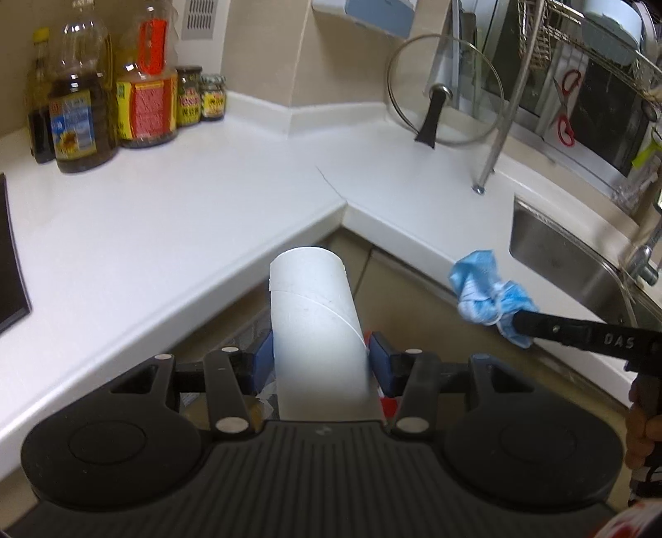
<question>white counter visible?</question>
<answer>yes</answer>
